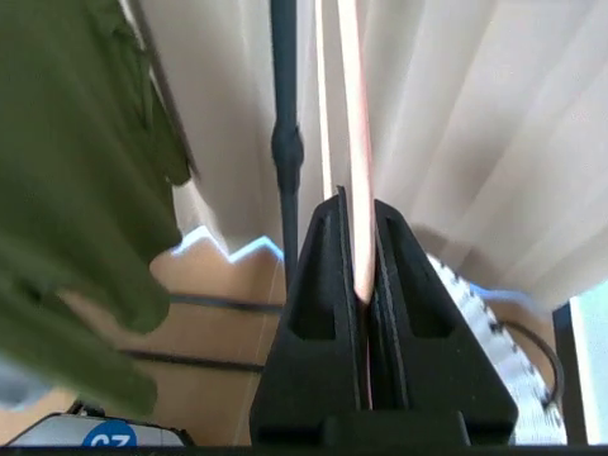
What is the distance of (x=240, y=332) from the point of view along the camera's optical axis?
1.058 m

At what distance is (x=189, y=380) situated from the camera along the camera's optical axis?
101.5 centimetres

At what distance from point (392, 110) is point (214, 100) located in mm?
289

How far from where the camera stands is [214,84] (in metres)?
0.645

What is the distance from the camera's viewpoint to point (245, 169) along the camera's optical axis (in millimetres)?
856

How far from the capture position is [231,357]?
3.410ft

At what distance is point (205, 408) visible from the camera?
0.989m

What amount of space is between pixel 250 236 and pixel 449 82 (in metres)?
0.729

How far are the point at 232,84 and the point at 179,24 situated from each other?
0.377 feet

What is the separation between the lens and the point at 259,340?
1052mm

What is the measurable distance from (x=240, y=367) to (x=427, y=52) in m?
0.828

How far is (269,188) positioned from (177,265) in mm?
393

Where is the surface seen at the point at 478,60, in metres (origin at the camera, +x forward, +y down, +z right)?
(0.547, -0.230, 0.238)

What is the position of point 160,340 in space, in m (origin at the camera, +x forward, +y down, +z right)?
(1.061, 0.285, -0.365)

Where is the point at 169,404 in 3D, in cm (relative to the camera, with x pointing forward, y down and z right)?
(99.3, 42.2, -32.1)

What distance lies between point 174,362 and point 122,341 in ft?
0.480

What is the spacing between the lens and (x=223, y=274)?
3.685 feet

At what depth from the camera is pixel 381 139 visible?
0.728m
